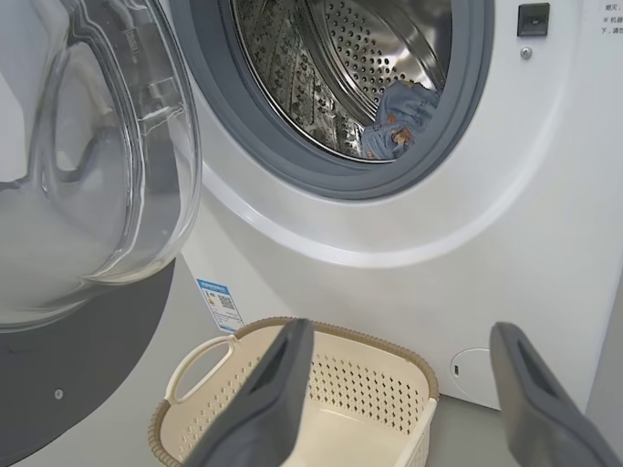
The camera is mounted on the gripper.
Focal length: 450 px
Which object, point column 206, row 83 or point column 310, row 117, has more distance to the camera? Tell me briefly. Probably point column 310, row 117.
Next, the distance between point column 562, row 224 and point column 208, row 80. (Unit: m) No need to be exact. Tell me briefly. Looks like 0.38 m.
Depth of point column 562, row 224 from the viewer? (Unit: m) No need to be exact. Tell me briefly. The depth is 0.35 m.
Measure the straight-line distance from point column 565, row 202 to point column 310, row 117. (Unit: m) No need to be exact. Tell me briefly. Somewhere around 0.44 m.
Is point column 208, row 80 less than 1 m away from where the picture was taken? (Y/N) Y
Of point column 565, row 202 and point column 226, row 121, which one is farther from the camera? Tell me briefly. Point column 226, row 121 is further.
